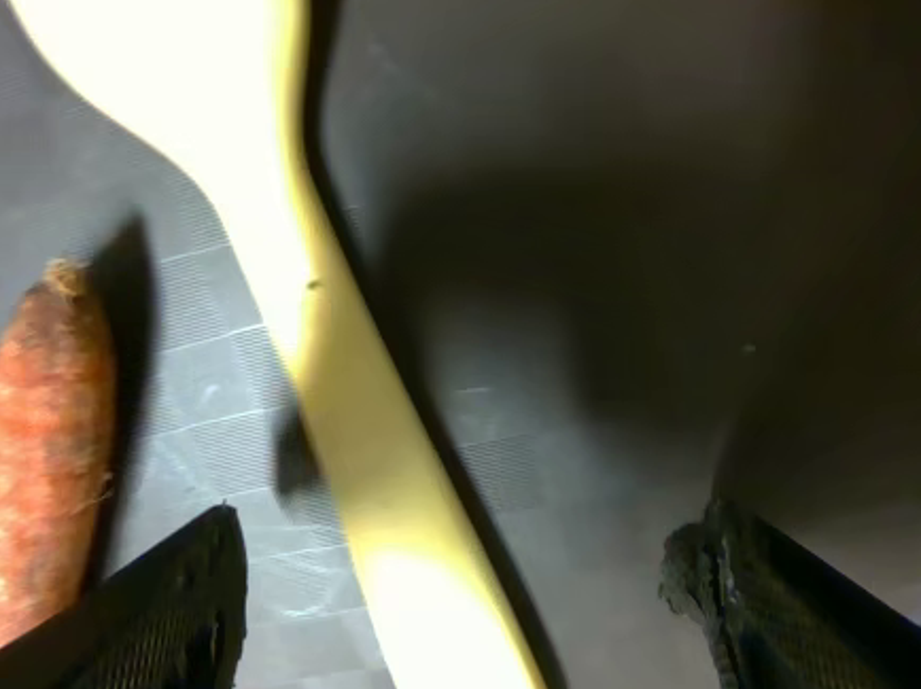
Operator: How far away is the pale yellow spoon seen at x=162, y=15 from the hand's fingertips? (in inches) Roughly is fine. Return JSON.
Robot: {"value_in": 3}
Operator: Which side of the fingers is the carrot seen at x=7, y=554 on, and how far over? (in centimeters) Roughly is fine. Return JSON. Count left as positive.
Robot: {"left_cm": 6}
